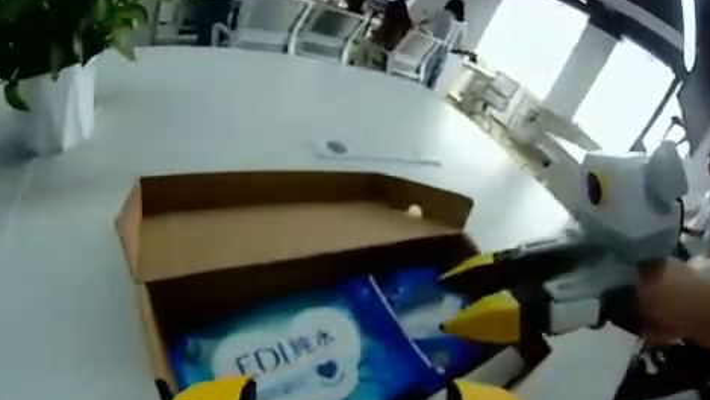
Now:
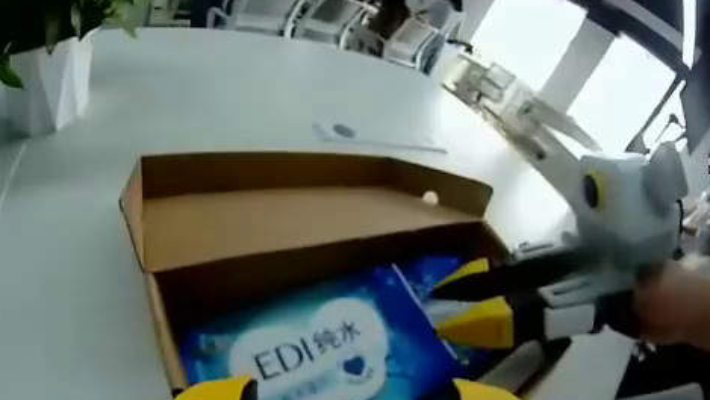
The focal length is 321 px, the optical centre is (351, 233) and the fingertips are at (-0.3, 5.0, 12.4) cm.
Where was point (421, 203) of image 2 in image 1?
[405, 217]
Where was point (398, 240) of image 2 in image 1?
[374, 253]
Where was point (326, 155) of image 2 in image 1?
[314, 172]
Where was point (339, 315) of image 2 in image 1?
[315, 323]
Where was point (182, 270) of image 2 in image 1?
[172, 281]
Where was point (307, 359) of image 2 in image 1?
[283, 362]
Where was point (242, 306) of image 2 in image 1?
[227, 314]
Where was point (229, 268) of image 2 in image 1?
[216, 279]
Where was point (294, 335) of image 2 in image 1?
[272, 341]
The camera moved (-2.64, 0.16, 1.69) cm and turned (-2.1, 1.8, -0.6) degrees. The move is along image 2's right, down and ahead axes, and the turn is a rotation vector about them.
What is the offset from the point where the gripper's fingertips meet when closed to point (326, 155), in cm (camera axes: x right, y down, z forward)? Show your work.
In image 1: (314, 172)
Lens distortion: small
Corrected for the turn = (314, 172) rotated by (2.1, -1.8, 0.6) degrees = (304, 159)
Disparity in x = 304 - 326 = -22 px
Pixels from centre = 304 - 351 = -47 px
Depth = (focal length × move right - pixels from centre × move ahead) / disparity = (321 × (-2.64) - (-47) × 1.69) / (-22) = (-847.44 - (-79.43)) / (-22) = -768.01 / (-22) = 34.9 cm
Right of the camera ≈ -2.8 cm
Down from the camera ≈ -8.7 cm
Offset = (right, down, depth) - fingertips = (-2.8, -8.7, 34.9) - (-0.3, 5.0, 12.4) = (-2.5, -13.7, 22.5) cm
Between the fingers? no
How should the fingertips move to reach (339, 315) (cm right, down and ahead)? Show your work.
In image 1: (315, 323)
Lens distortion: small
Corrected for the turn = (315, 323) rotated by (2.1, -1.8, 0.6) degrees = (304, 310)
Disparity in x = 304 - 339 = -35 px
Pixels from centre = 304 - 351 = -47 px
Depth = (focal length × move right - pixels from centre × move ahead) / disparity = (321 × (-2.64) - (-47) × 1.69) / (-35) = (-847.44 - (-79.43)) / (-35) = -768.01 / (-35) = 21.9 cm
Right of the camera = (x - centre x) × depth / focal length = (339 - 351) × 21.9 / 321 = -0.8 cm
Down from the camera = (y - centre y) × depth / focal length = (315 - 233) × 21.9 / 321 = 5.6 cm
Offset = (right, down, depth) - fingertips = (-0.8, 5.6, 21.9) - (-0.3, 5.0, 12.4) = (-0.5, 0.6, 9.5) cm
Between the fingers? no
